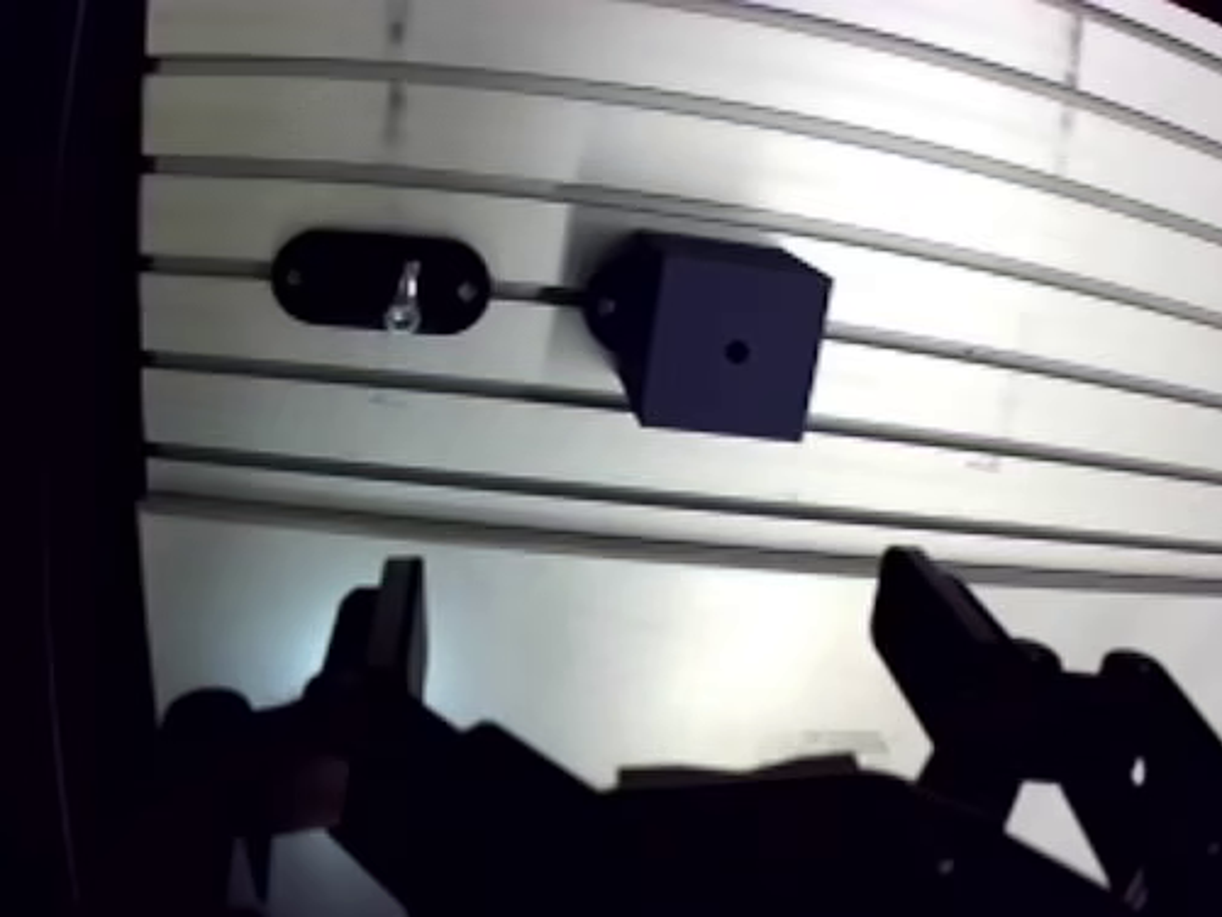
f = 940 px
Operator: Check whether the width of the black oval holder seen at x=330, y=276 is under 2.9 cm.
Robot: no
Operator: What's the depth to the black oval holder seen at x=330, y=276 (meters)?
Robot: around 0.428 m
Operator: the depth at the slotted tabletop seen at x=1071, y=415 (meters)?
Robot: around 0.463 m
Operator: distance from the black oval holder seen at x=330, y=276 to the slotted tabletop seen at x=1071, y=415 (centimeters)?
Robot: around 41.5 cm
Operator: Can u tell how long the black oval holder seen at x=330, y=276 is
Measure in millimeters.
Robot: around 105 mm
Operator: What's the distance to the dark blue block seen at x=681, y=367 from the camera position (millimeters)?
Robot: around 384 mm
